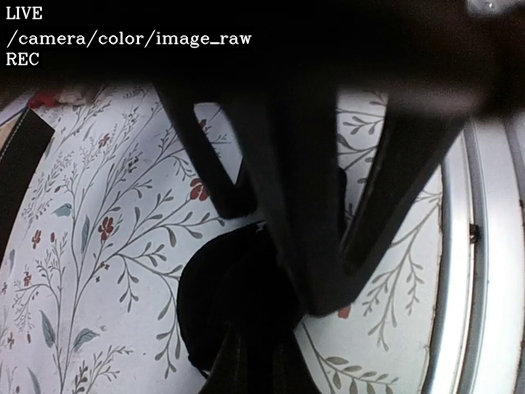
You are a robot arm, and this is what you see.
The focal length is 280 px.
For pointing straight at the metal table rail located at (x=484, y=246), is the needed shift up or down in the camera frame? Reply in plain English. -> Up, as the camera sees it.
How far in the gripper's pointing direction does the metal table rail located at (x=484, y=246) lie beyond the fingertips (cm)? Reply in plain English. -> The metal table rail located at (x=484, y=246) is 1.1 centimeters ahead.
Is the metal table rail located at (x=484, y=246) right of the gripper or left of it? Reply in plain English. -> Right for the metal table rail located at (x=484, y=246).
